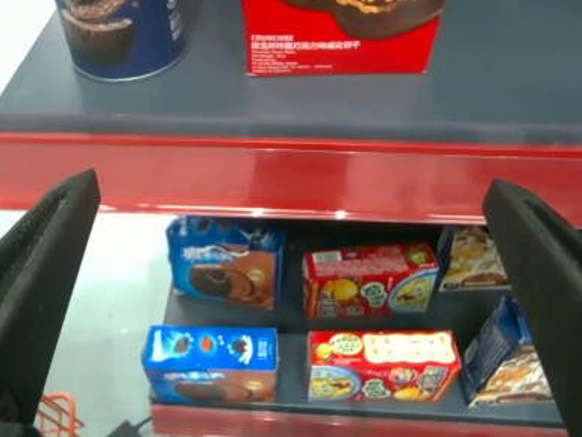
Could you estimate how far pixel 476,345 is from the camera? 489mm
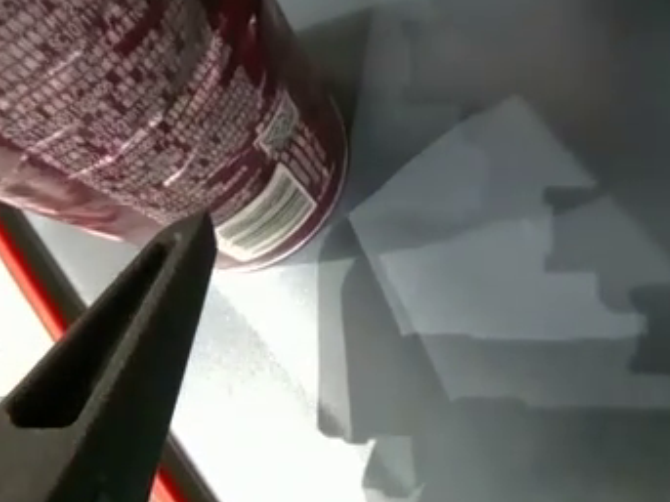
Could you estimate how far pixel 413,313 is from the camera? 191mm
